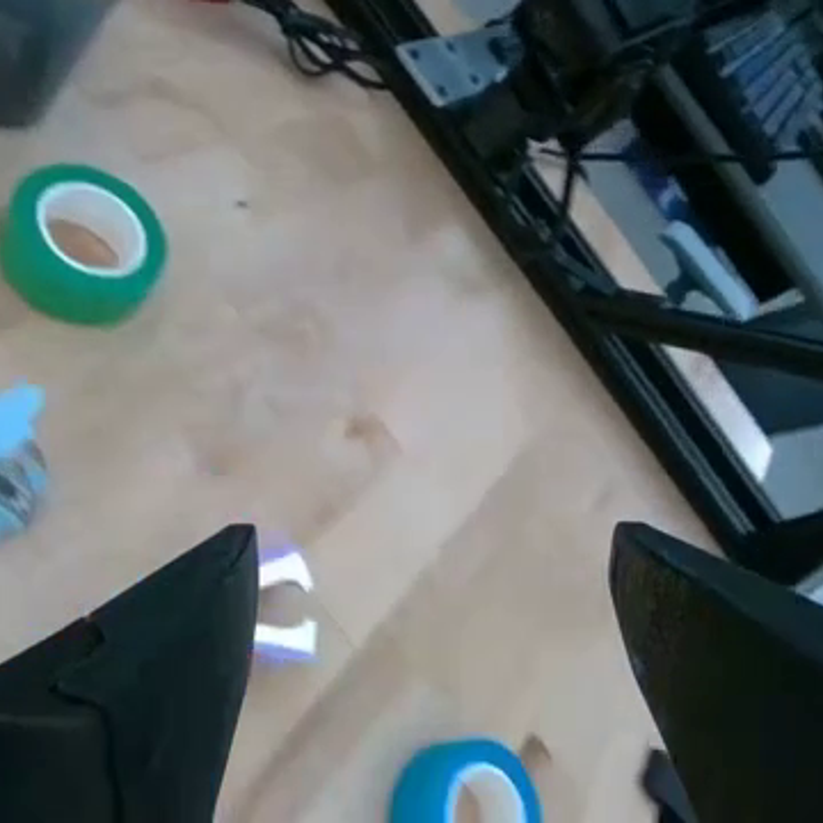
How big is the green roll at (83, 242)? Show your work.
Physical span ≈ 6.3 cm
Edge pixels: (58, 318), (106, 175)
Apparent span = √((106 − 58)² + (318 − 175)²) = 151 px
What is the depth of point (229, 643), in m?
0.089
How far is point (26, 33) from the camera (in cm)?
26.8
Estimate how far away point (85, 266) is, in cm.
28.0
